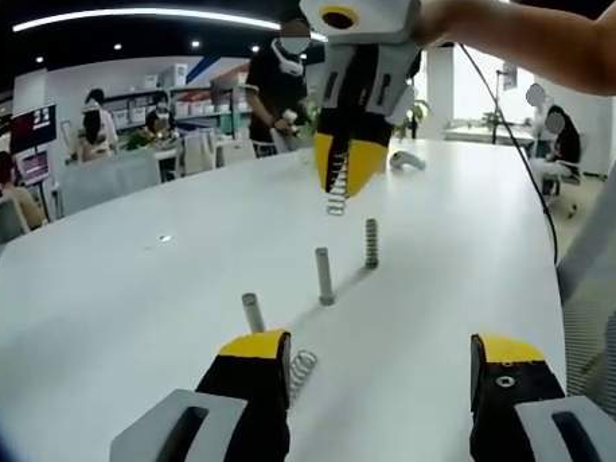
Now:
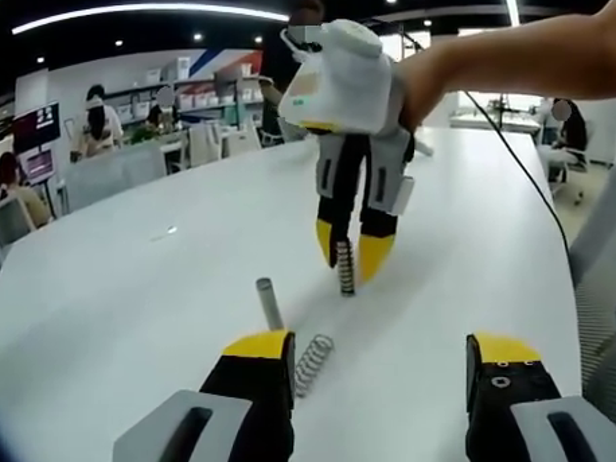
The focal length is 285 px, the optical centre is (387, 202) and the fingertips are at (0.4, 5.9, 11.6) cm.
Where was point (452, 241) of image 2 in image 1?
[442, 251]
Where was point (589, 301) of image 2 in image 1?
[577, 318]
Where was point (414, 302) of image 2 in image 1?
[404, 312]
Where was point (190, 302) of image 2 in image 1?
[181, 312]
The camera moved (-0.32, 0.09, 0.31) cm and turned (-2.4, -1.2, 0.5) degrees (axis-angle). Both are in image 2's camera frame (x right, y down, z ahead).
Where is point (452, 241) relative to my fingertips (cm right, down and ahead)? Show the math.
Same point in image 1: (442, 251)
Lens distortion: small
With the camera's turn undone = (442, 251) rotated by (2.4, 1.2, -0.5) degrees = (448, 238)
Disparity in x = 448 - 452 = -4 px, too small to triangulate
Depth ~ 35.4 cm
Right of the camera ~ 8.3 cm
Down from the camera ~ 5.0 cm
From the fingertips = (right, down, depth) - fingertips = (8.3, 5.0, 35.4) - (0.4, 5.9, 11.6) = (7.9, -0.9, 23.8) cm
Would the fingertips close on that exact spot? no
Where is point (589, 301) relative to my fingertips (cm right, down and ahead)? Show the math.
Same point in image 1: (577, 318)
Lens distortion: too large to triangulate
Depth ~ 23.6 cm
Right of the camera ~ 21.8 cm
Down from the camera ~ 10.6 cm
From the fingertips = (right, down, depth) - fingertips = (21.8, 10.6, 23.6) - (0.4, 5.9, 11.6) = (21.4, 4.7, 12.0) cm
Would the fingertips close on that exact spot? no
